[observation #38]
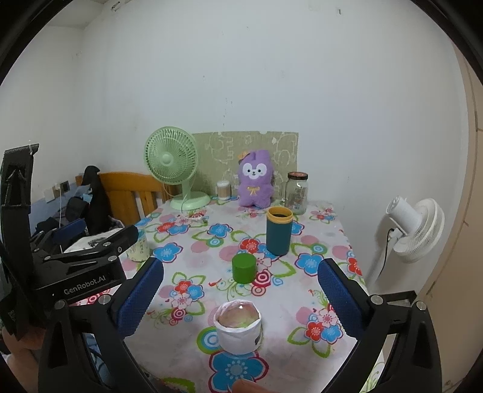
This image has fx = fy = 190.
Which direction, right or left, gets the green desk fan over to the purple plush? right
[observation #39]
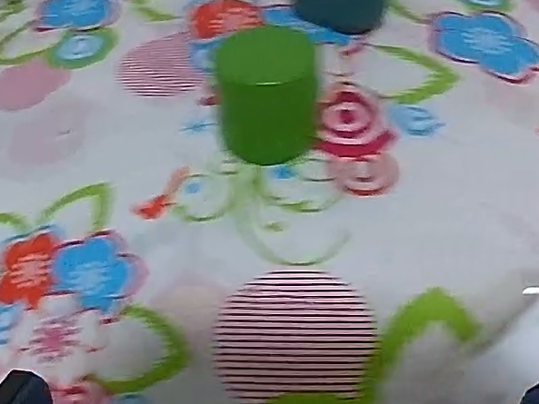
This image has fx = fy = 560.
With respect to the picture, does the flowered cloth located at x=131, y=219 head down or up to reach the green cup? up
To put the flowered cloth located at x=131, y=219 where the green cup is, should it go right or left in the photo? right
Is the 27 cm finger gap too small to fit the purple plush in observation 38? no
